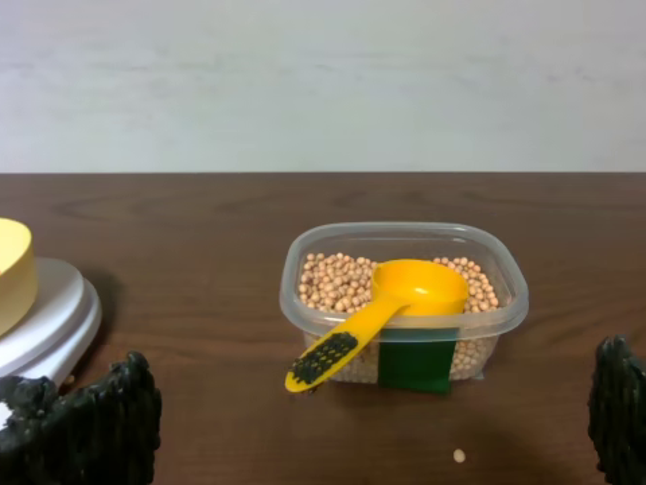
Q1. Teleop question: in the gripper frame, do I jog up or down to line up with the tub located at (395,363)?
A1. down

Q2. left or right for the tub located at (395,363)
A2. right

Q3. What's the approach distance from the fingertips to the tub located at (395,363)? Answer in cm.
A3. approx. 15.0 cm

